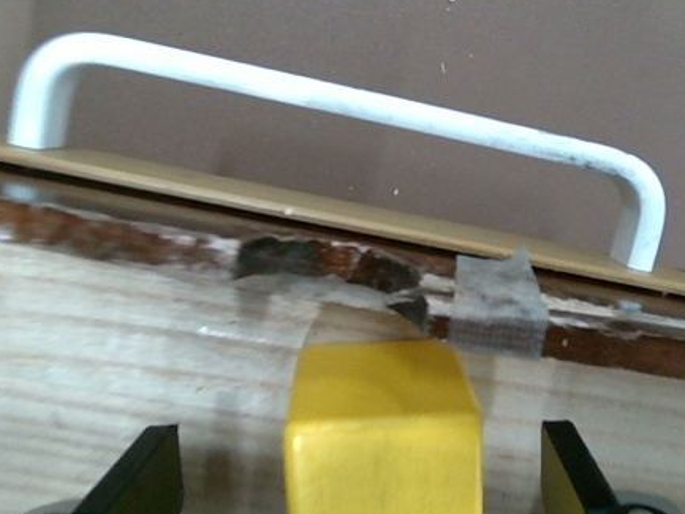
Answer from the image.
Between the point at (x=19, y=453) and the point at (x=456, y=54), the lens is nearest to the point at (x=19, y=453).
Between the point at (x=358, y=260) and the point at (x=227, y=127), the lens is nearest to the point at (x=358, y=260).
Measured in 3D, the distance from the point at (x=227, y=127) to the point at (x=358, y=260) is 18 cm.
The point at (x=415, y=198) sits 30 cm from the camera.
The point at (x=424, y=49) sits 28 cm from the camera.
